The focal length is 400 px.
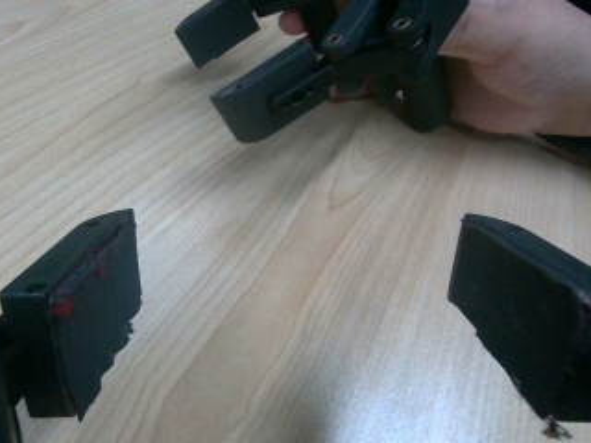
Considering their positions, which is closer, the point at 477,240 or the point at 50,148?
the point at 477,240

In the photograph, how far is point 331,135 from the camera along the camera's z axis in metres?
0.225

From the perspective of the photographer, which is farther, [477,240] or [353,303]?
[353,303]

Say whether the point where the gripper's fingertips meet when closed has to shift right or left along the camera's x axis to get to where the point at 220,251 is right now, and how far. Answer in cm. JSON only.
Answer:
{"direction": "left", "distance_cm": 2.9}

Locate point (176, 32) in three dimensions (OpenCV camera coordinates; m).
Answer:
(-0.062, -0.098, 0.203)

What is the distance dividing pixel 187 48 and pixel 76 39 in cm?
8.3

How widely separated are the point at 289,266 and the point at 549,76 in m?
0.155

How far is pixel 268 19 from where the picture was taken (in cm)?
31.0

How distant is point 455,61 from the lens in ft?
0.727

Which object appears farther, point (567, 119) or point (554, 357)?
point (567, 119)

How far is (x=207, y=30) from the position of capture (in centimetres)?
20.5

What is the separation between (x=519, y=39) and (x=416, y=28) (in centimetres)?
8.1

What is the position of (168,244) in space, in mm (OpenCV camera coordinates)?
(-49, 9, 152)

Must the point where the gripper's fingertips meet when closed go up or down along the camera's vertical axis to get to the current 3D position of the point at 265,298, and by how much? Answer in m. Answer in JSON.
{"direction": "down", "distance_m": 0.021}

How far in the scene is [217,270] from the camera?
0.492 ft

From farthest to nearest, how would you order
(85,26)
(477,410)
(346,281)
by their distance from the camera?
(85,26)
(346,281)
(477,410)

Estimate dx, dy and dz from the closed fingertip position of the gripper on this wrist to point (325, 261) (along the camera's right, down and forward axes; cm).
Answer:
(1.3, 0.9, 5.2)

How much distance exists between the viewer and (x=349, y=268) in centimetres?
16.6

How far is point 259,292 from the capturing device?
5.84 inches

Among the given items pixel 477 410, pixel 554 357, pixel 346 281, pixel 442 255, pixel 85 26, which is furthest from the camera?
pixel 85 26

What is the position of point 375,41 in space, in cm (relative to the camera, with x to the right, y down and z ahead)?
(2.7, -6.2, 14.0)

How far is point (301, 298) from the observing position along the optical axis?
151 millimetres

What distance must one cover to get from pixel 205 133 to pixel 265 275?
0.088 m

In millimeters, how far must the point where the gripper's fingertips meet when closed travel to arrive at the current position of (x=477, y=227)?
47

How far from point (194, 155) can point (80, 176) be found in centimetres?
5.2

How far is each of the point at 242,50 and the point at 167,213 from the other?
156mm

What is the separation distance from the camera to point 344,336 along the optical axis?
145mm
